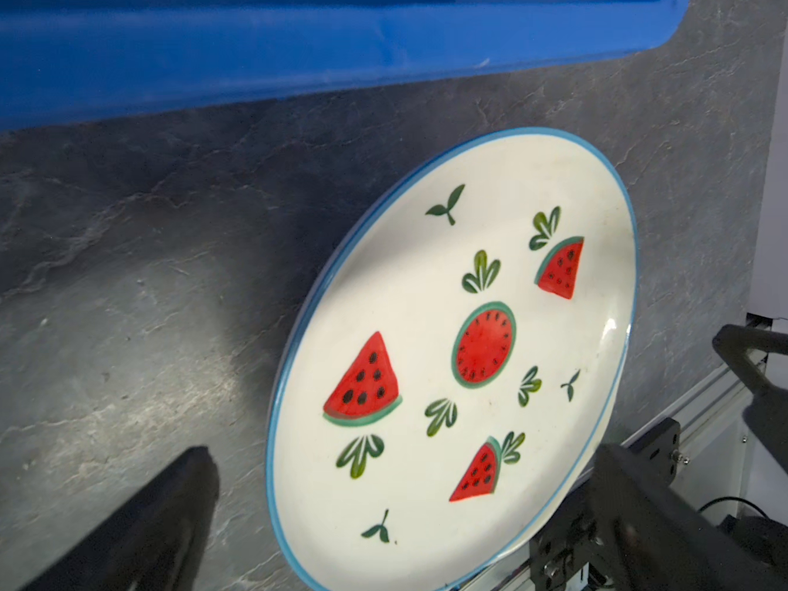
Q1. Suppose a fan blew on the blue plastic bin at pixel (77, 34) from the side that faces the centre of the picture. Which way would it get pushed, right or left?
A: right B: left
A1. B

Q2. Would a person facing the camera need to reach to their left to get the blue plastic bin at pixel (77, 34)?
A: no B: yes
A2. A

